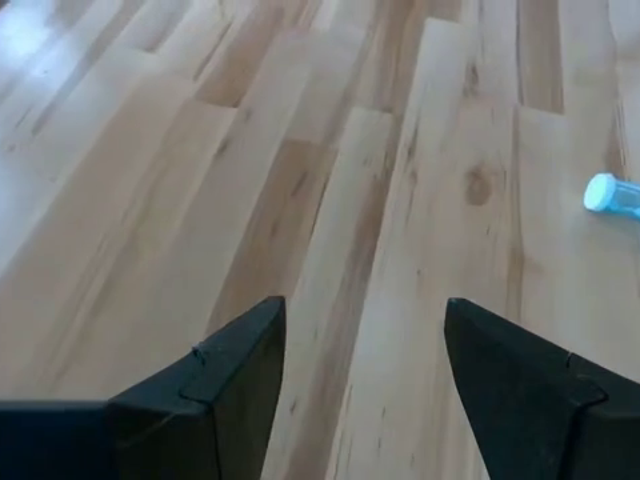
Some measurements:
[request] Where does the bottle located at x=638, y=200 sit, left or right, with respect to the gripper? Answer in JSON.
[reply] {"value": "right"}
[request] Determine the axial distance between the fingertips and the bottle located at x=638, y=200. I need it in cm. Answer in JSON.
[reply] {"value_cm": 19.6}
